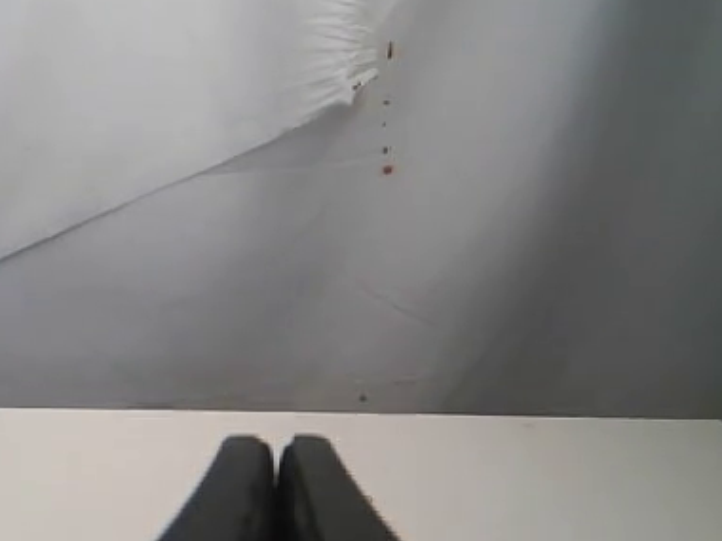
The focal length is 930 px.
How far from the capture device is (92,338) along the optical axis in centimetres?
97.3

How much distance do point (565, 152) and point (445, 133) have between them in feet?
0.395

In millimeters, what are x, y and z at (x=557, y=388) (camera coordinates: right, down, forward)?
(208, 126, 1027)

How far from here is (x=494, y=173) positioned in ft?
3.171

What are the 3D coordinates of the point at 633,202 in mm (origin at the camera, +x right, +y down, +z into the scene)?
(271, -68, 982)

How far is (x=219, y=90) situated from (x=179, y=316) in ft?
0.786

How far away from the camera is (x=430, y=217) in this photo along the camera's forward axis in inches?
38.27

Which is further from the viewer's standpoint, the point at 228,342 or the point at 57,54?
the point at 228,342

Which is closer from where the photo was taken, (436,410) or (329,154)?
(329,154)

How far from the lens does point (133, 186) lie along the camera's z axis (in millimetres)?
933

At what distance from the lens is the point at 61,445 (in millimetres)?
648

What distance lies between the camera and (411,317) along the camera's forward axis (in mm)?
996

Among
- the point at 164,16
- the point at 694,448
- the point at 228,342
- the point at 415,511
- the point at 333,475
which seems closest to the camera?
the point at 333,475

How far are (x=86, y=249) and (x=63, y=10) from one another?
237 mm

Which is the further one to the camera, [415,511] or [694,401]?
[694,401]

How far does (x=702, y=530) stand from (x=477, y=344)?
43.1 cm

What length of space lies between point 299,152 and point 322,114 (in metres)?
0.047

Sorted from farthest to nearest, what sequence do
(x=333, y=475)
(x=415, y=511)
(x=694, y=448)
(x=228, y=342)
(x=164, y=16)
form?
(x=228, y=342) → (x=164, y=16) → (x=694, y=448) → (x=415, y=511) → (x=333, y=475)

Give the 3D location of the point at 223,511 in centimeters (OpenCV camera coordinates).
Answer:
(-1.4, 2.4, 9.2)

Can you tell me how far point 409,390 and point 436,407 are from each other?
3.5 cm

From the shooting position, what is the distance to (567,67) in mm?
946

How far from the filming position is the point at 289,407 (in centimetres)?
101.0

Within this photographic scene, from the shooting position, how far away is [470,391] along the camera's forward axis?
3.347 ft
